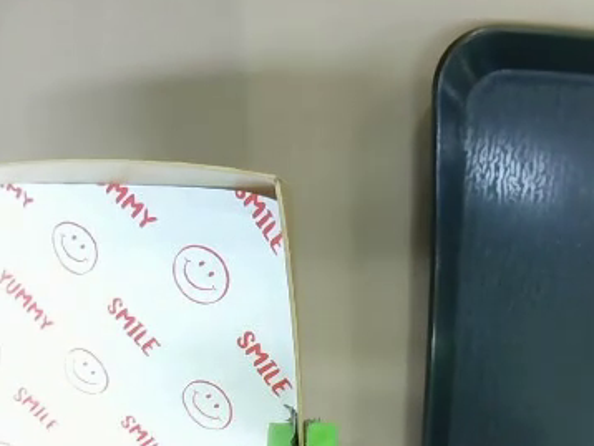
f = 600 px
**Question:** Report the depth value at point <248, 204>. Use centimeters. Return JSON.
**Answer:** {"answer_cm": 13.9}

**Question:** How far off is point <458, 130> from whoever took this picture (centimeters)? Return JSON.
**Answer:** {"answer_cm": 27.8}

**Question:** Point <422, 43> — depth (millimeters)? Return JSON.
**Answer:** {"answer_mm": 274}

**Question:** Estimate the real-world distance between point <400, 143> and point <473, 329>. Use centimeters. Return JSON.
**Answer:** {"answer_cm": 10.4}

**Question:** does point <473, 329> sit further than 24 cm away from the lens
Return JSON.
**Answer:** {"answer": true}

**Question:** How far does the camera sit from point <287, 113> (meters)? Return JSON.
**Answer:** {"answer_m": 0.287}

